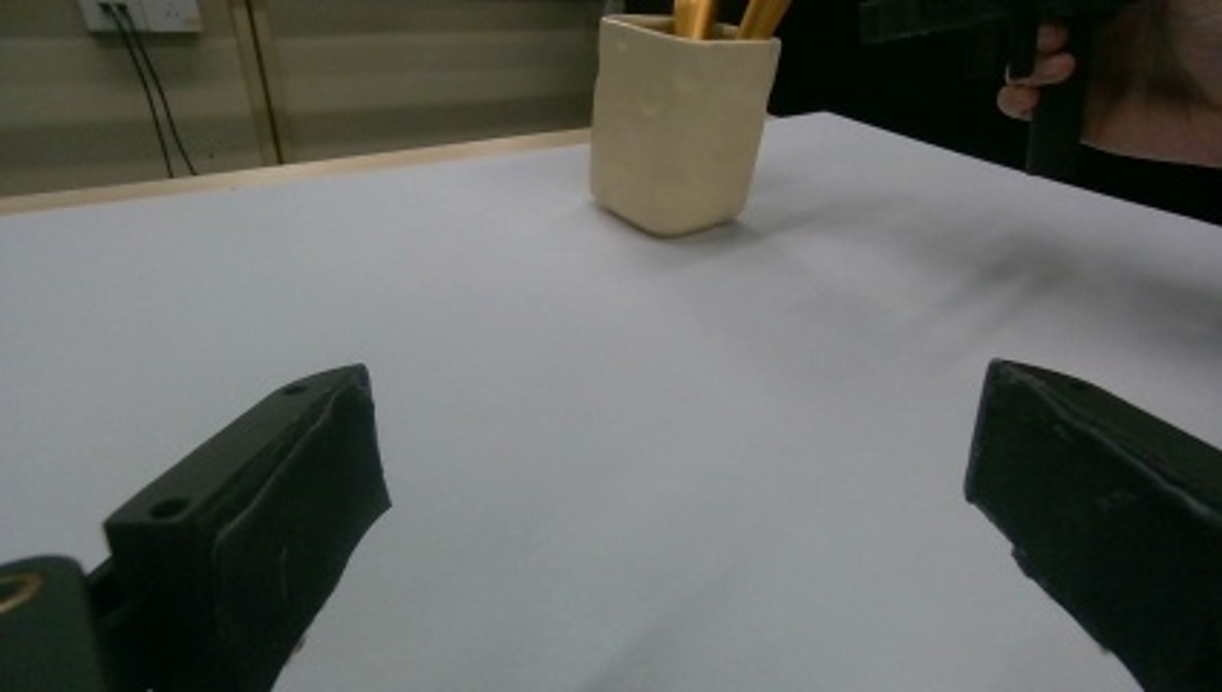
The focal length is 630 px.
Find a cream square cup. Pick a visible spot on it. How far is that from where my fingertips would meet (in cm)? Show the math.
Where the fingertips would meet: pixel (665, 388), depth ≈ 11.4 cm
Cream square cup: pixel (681, 87), depth ≈ 31.7 cm
Ahead = object depth - fingertip depth = 31.7 - 11.4 = 20.3 cm
Right of the fingertips ≈ 2.6 cm
Down from the fingertips ≈ -13.9 cm
Total distance = sqrt(ahead^2 + right^2 + down^2) = sqrt(20.3^2 + 2.6^2 + (-13.9)^2) = 24.7 cm
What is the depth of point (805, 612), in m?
0.17
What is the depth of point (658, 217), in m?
0.36
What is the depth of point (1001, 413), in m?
0.09
